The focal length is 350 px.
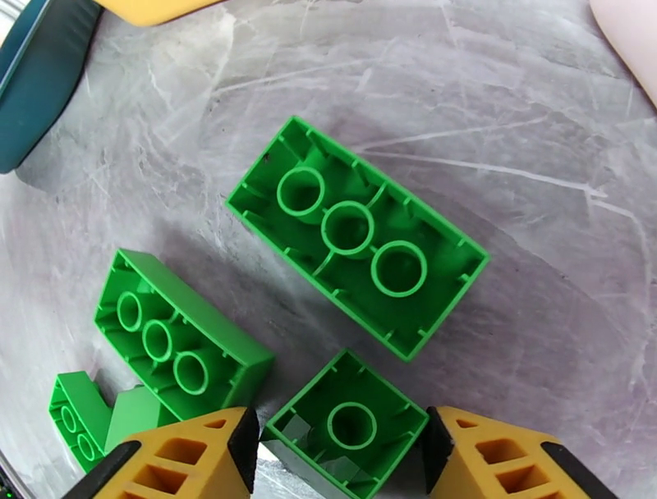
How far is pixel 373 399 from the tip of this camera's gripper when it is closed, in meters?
0.011

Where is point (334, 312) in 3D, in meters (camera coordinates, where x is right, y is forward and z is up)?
(-0.001, 0.104, -0.018)

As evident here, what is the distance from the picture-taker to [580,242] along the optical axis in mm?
88

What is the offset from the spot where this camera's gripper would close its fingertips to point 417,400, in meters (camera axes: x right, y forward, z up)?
(0.022, 0.005, 0.004)

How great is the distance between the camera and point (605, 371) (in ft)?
0.261

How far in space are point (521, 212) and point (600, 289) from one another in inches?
1.47

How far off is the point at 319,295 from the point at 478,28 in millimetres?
115

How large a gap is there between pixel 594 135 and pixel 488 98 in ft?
0.138

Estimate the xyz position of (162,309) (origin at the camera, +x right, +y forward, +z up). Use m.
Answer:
(-0.059, 0.105, -0.019)

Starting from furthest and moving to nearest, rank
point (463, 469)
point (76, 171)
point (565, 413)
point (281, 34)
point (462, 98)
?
1. point (76, 171)
2. point (281, 34)
3. point (462, 98)
4. point (565, 413)
5. point (463, 469)

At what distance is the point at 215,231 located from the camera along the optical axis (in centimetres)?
11.7

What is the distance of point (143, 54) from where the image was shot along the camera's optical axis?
14.7 centimetres

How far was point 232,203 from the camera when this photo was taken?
0.301ft

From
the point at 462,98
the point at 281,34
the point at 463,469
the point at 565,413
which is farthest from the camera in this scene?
the point at 281,34

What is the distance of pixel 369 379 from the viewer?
0.092m

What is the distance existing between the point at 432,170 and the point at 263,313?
70 millimetres

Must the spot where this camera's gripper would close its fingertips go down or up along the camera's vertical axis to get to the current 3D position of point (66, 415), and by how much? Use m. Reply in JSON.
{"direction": "down", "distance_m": 0.028}

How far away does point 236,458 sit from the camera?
0.222ft

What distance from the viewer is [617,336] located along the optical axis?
8.0 centimetres

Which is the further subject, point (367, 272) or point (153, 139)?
point (153, 139)

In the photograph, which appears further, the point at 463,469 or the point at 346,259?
the point at 346,259

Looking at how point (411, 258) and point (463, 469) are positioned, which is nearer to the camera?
point (463, 469)

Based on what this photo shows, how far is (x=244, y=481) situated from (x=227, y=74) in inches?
5.73

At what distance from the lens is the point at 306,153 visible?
0.324 ft

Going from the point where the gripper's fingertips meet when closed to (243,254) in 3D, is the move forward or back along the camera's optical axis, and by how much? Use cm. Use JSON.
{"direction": "forward", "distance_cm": 2.4}

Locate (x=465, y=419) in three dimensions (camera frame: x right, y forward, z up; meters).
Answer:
(0.034, 0.078, -0.044)

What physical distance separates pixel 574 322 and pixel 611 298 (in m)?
0.017
